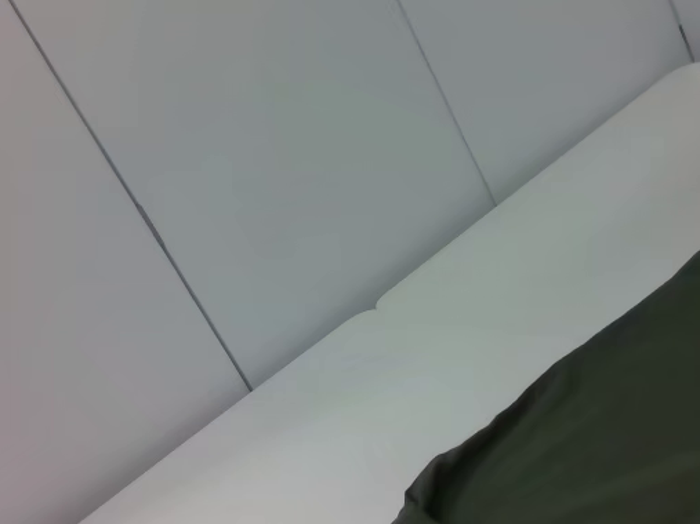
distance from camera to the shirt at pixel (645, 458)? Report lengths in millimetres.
478
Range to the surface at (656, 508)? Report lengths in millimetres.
439
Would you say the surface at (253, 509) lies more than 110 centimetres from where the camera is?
nope
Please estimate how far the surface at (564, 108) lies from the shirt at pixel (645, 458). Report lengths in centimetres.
69.1
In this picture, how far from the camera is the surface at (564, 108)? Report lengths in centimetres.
108.5
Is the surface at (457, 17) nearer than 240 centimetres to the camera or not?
yep
